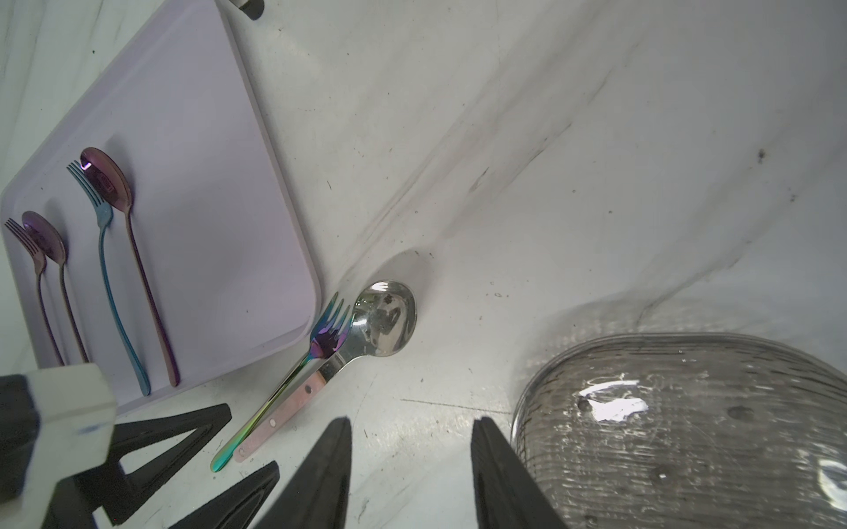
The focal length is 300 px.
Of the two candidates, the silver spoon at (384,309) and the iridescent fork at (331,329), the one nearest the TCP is the silver spoon.
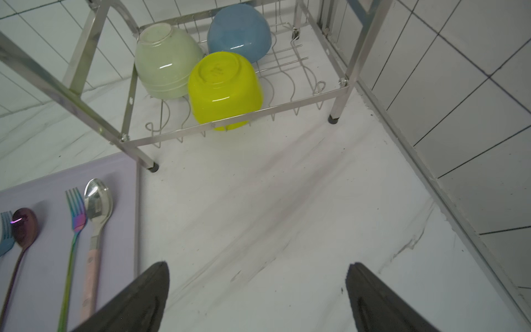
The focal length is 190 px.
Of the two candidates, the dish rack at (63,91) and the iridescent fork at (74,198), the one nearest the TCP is the dish rack.
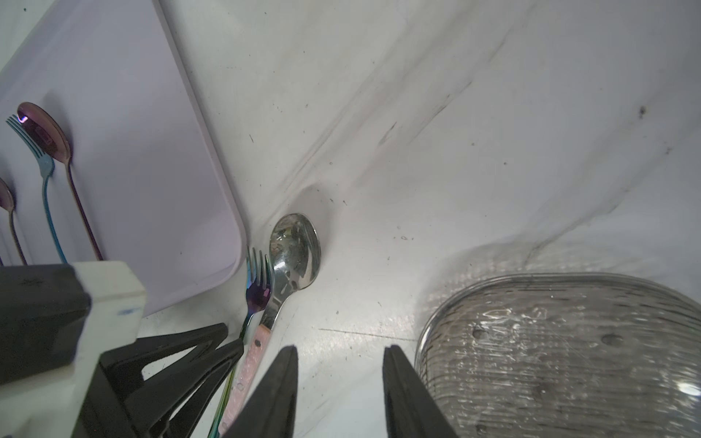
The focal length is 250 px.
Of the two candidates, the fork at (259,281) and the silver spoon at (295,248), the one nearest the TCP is the silver spoon.
